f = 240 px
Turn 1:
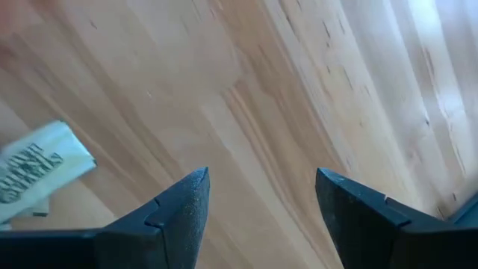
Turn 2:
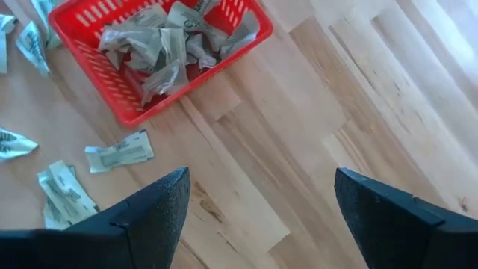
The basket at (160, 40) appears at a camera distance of 22.7 cm.
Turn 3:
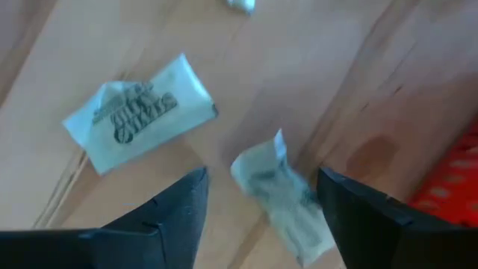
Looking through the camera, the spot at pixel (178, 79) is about 9.6 cm away.
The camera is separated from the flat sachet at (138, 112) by 10.0 cm.
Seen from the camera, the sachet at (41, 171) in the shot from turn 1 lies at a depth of 13.6 cm.
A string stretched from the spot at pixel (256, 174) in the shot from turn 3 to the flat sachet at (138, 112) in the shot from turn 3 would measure 5.6 cm.
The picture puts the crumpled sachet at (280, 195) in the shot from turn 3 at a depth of 10.6 cm.
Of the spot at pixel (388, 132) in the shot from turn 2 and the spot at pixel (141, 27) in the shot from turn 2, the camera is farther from the spot at pixel (388, 132) in the shot from turn 2.
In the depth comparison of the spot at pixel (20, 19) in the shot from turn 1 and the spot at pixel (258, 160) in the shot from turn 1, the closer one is the spot at pixel (20, 19) in the shot from turn 1.
